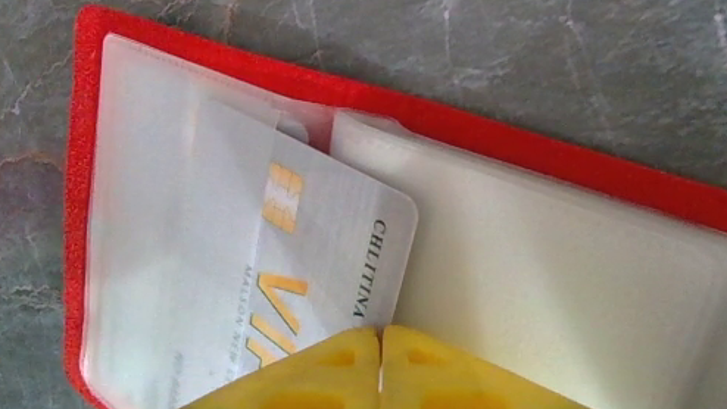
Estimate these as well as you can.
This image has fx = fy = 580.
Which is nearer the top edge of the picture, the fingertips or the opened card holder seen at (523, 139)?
The opened card holder seen at (523, 139) is nearer the top of the picture than the fingertips.
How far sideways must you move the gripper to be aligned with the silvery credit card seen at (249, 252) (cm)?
Roughly 2.5 centimeters to the left.
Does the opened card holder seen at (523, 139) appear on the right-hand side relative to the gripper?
Yep.
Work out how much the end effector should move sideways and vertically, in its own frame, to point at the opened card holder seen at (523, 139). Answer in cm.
It's 2.1 centimeters to the right and 3.4 centimeters up in the gripper's frame.
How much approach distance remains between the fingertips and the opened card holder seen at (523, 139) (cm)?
1.1 centimeters along the approach axis.
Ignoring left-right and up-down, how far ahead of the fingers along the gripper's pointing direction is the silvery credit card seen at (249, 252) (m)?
That'd be 0.018 meters.
